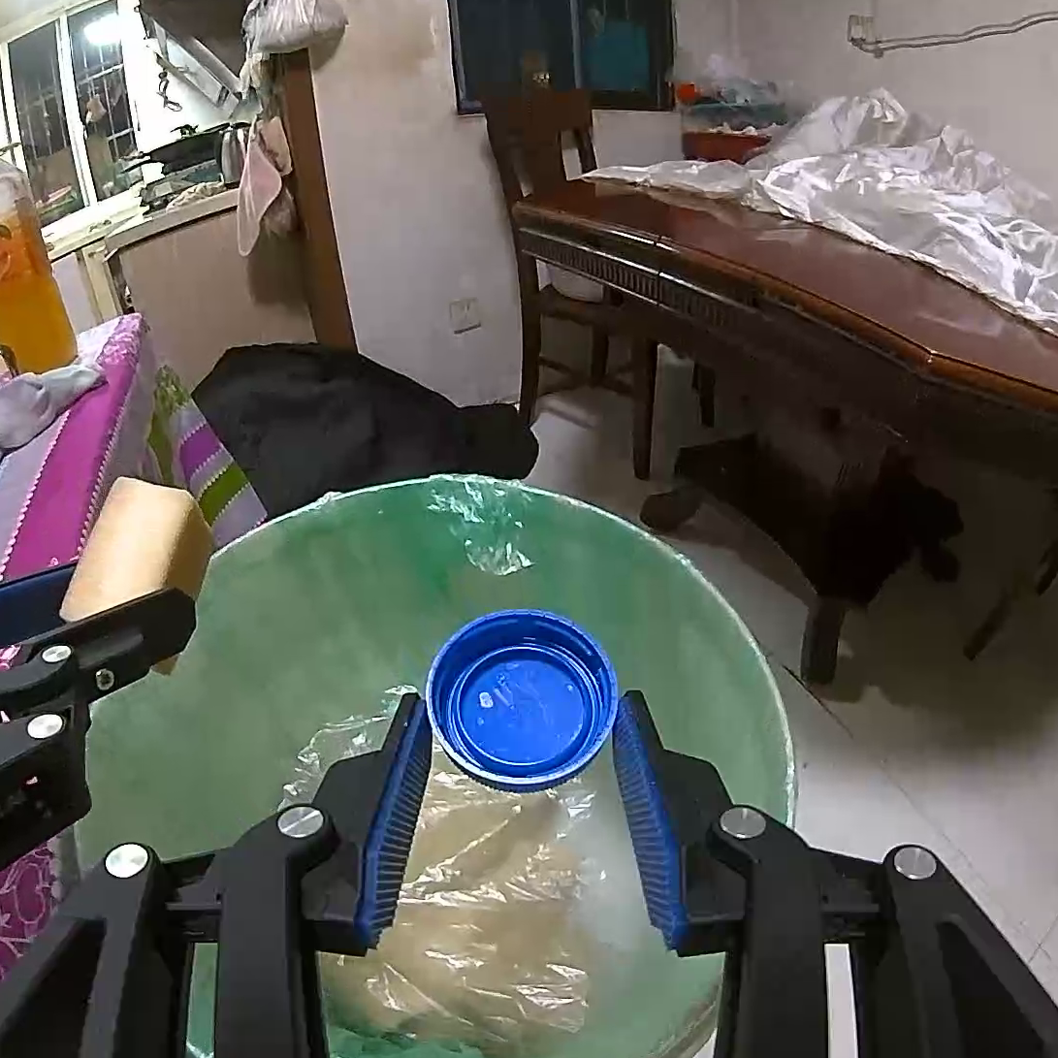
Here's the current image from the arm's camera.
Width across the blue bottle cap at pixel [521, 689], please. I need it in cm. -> About 3.9 centimeters.
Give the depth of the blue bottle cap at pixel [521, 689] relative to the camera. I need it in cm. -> About 12.9 centimeters.
